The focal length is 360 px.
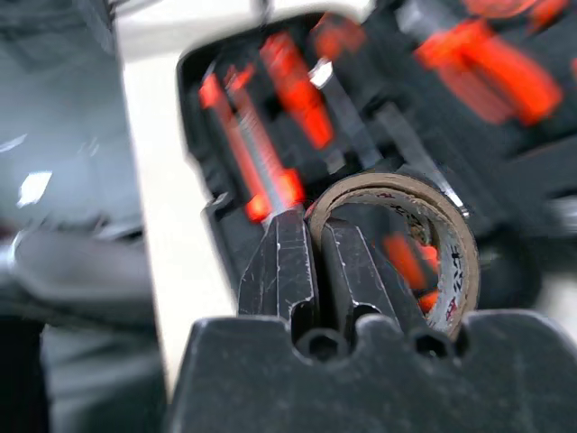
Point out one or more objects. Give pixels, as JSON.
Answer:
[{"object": "tape ring", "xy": [425, 234]}]

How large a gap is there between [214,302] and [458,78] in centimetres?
19.6

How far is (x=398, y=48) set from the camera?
237 millimetres

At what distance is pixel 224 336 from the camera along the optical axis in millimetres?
52

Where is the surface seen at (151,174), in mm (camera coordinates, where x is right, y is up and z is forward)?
(-88, 26, 234)

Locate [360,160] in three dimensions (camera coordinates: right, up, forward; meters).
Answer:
(0.042, 0.031, 0.203)

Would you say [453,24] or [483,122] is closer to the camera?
[483,122]

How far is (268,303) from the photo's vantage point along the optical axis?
0.206 feet

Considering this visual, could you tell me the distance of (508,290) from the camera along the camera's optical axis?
16.1cm

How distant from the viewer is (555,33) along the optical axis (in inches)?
8.94

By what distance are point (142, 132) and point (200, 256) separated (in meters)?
0.111

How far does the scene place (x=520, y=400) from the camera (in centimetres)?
4.4

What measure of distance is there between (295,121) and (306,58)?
5.9cm

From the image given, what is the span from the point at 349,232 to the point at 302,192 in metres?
0.119

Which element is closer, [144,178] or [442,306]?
[442,306]

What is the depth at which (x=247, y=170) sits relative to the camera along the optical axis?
206 mm

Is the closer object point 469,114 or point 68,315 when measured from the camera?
point 469,114

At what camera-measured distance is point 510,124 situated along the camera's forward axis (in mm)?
202
